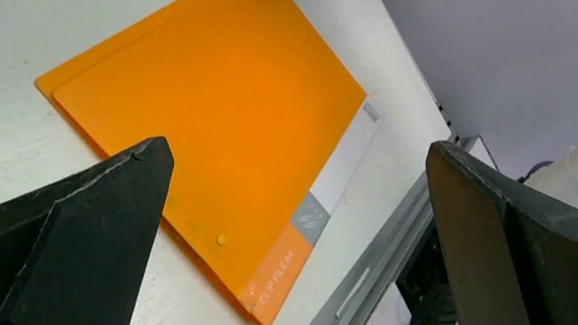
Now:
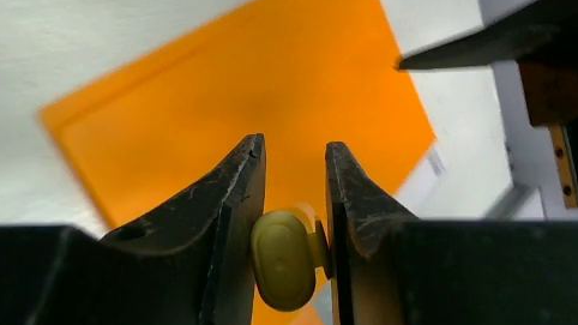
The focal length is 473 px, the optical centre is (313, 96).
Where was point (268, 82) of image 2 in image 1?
[210, 54]
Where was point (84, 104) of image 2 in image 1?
[69, 75]
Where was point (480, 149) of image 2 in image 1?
[411, 104]
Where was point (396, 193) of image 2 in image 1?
[342, 136]
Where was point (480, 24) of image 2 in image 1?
[382, 6]
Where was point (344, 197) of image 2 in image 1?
on the gripper
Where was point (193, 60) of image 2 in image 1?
[146, 41]
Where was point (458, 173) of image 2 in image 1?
[397, 123]
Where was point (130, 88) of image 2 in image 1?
[101, 62]
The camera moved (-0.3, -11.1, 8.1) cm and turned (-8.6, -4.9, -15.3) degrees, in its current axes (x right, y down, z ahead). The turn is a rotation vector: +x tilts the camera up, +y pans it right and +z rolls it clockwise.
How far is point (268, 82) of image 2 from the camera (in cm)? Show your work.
Same point in image 1: (210, 54)
Lens distortion: small
Corrected for the turn = (210, 54) rotated by (8.6, 4.9, 15.3) degrees = (273, -38)
Disparity in y = -38 - 82 = -120 px
Pixels from centre = -38 - 96 = -134 px
Depth = (focal length * move down - pixels from centre * move ahead) / disparity = (473 * (-11.1) - (-134) * 8.1) / (-120) = (-5250.3 - (-1085.4)) / (-120) = -4164.9 / (-120) = 34.7 cm
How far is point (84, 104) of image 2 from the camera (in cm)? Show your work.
Same point in image 1: (69, 75)
Lens distortion: small
Corrected for the turn = (69, 75) rotated by (8.6, 4.9, 15.3) degrees = (135, -52)
Disparity in y = -52 - 104 = -156 px
Pixels from centre = -52 - 96 = -148 px
Depth = (focal length * move down - pixels from centre * move ahead) / disparity = (473 * (-11.1) - (-148) * 8.1) / (-156) = (-5250.3 - (-1198.8)) / (-156) = -4051.5 / (-156) = 26.0 cm
